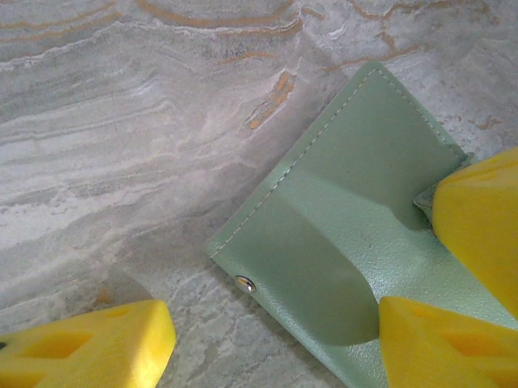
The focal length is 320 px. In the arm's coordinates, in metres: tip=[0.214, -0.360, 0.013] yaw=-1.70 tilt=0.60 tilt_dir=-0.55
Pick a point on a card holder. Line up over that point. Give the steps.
Card holder: at (340, 242)
Where the gripper would land: (267, 313)
Offset right in the picture: about 0.021 m
Offset up in the picture: about 0.021 m
Picture right, in the arm's axes = (cos(yaw), sin(yaw)) = (cos(-1.70), sin(-1.70)) = (-0.129, -0.992)
Picture up, in the arm's axes = (-sin(yaw), cos(yaw)) = (0.992, -0.129)
Move = offset right * picture right + offset up * picture up = 0.021 * (-0.129, -0.992) + 0.021 * (0.992, -0.129) = (0.018, -0.024) m
Target = tip + move = (0.214, -0.360) + (0.018, -0.024) = (0.232, -0.384) m
Length of the move = sqrt(0.018^2 + (-0.024)^2) = 0.030 m
Lined up before the move (within 0.02 m)? 0.030 >= 0.02, so no
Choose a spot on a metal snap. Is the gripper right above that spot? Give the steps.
Metal snap: at (244, 284)
Where the gripper would land: (267, 313)
Offset right in the picture: about -0.007 m
Offset up in the picture: about 0.009 m
Picture right, in the arm's axes = (cos(yaw), sin(yaw)) = (cos(-1.70), sin(-1.70)) = (-0.129, -0.992)
Picture up, in the arm's axes = (-sin(yaw), cos(yaw)) = (0.992, -0.129)
Move = offset right * picture right + offset up * picture up = -0.007 * (-0.129, -0.992) + 0.009 * (0.992, -0.129) = (0.010, 0.006) m
Target = tip + move = (0.214, -0.360) + (0.010, 0.006) = (0.224, -0.354) m
Length of the move = sqrt(0.010^2 + 0.006^2) = 0.012 m
Lined up (within 0.02 m)? 0.012 < 0.02, so yes
